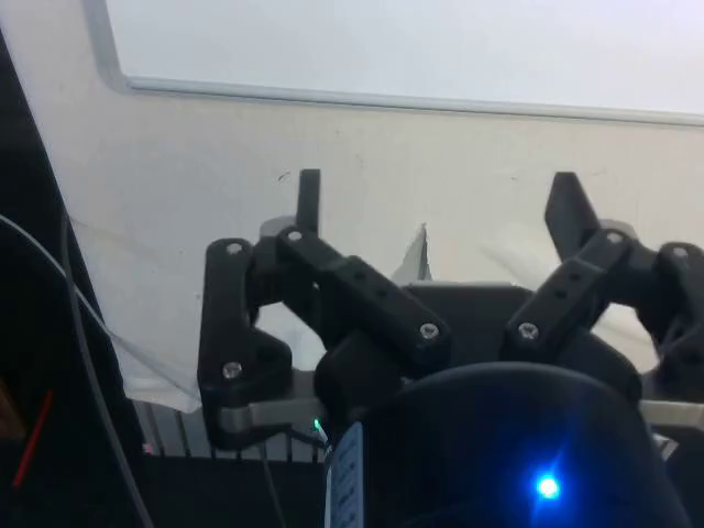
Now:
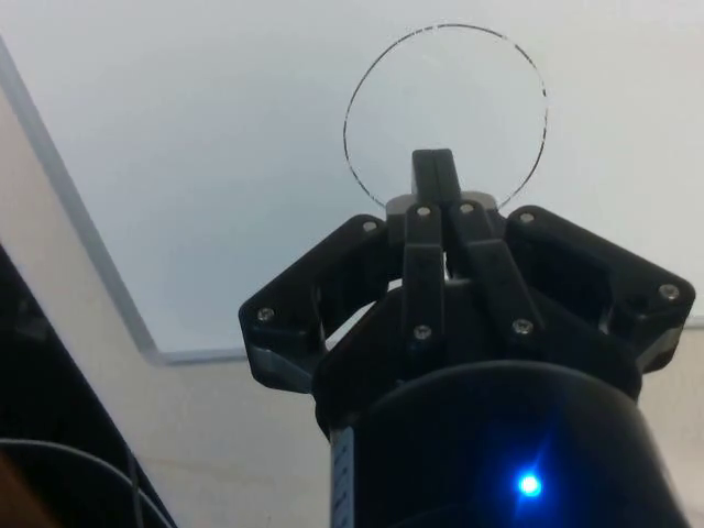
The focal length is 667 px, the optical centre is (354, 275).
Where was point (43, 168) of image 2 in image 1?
out of view
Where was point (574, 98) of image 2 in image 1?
out of view
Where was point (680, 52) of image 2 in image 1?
out of view
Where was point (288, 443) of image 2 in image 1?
[239, 210]
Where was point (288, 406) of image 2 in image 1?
[249, 165]
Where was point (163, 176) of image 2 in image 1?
out of view
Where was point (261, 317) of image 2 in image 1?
moved
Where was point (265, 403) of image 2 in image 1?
[225, 157]
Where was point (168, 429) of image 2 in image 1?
[112, 178]
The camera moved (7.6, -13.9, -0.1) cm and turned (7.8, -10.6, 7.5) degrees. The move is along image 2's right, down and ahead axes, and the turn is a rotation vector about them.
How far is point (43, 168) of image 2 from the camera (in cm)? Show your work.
Match in image 1: out of view, so can't triangulate
Estimated depth ≈ 50.0 cm
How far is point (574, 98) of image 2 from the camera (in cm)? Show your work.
Match in image 1: out of view, so can't triangulate
Estimated depth ≈ 43.0 cm
